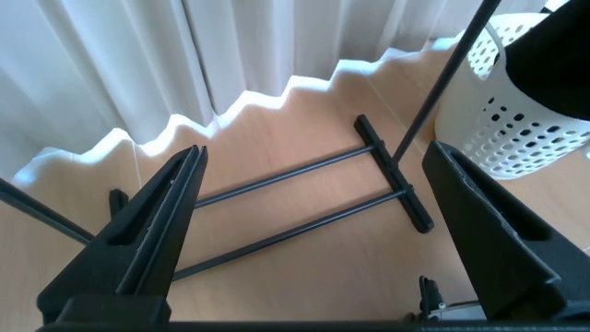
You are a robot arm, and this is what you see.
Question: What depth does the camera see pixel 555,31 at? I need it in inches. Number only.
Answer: 22

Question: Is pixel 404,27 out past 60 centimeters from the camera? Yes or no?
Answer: Yes

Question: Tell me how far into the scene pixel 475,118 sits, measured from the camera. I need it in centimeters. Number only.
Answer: 76

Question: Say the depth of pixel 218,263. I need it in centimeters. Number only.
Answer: 75

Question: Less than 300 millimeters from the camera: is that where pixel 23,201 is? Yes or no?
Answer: No

